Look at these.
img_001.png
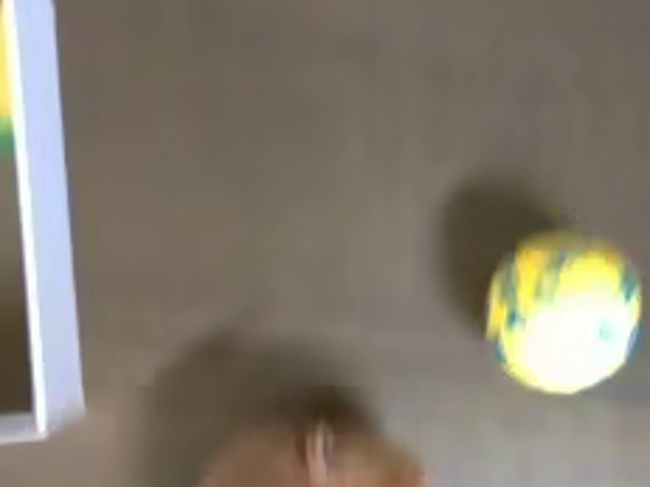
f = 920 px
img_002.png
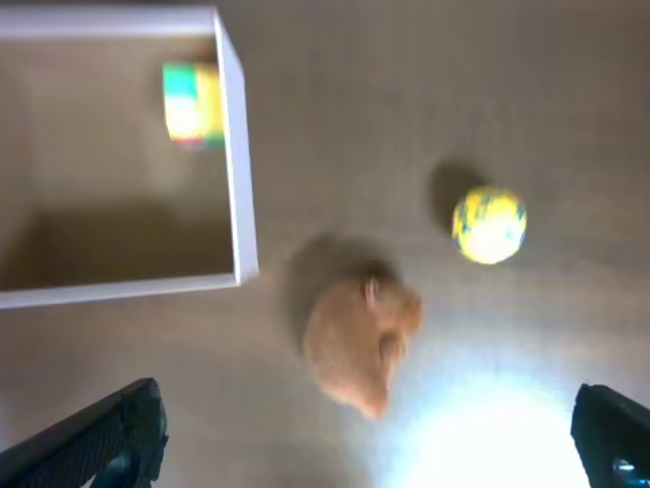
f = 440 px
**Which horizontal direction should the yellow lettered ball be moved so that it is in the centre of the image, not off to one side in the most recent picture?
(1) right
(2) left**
2

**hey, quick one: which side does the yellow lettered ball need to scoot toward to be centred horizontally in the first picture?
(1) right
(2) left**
2

